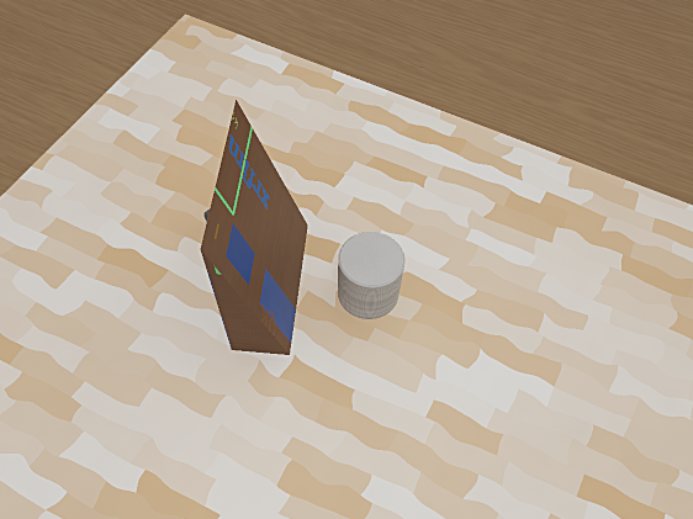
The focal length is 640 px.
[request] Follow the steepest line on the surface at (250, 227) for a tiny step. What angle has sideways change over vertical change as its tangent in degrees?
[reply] 18
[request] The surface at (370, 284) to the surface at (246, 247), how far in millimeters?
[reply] 61
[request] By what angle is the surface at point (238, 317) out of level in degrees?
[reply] 90
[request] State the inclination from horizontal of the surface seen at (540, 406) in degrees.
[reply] 0
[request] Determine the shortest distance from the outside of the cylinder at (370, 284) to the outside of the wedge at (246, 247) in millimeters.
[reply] 20
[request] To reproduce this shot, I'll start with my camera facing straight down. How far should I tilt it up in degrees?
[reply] 33
